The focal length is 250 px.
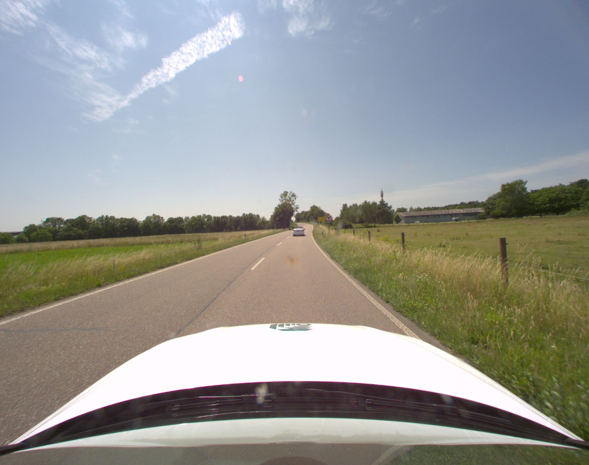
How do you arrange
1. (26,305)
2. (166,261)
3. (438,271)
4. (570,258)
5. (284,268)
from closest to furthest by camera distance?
1. (26,305)
2. (438,271)
3. (284,268)
4. (166,261)
5. (570,258)

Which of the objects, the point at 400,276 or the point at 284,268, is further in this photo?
the point at 284,268

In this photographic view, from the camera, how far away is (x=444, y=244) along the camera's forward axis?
19441mm

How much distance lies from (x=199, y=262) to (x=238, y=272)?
11.6ft

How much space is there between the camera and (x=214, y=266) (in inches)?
396

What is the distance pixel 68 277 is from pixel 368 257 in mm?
9847

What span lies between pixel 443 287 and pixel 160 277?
7.63m

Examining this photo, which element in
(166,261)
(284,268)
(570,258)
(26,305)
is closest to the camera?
(26,305)

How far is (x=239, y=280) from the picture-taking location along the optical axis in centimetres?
733

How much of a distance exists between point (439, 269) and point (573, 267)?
734cm

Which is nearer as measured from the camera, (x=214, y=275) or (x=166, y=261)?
(x=214, y=275)

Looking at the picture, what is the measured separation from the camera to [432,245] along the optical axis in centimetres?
2046

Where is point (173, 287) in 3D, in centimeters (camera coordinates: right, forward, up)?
(-316, 655, -142)

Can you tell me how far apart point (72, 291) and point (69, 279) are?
2.75 m

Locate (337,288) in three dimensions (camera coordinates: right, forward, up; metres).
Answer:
(1.07, 6.45, -1.39)

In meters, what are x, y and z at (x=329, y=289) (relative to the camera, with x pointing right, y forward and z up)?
(0.86, 6.37, -1.40)

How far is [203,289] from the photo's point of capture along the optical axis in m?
6.39

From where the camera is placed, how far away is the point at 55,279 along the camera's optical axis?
283 inches

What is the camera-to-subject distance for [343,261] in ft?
33.4

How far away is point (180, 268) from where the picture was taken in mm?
9824

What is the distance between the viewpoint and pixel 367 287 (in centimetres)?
650

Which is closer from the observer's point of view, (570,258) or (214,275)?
(214,275)

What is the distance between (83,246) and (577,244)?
2277 inches
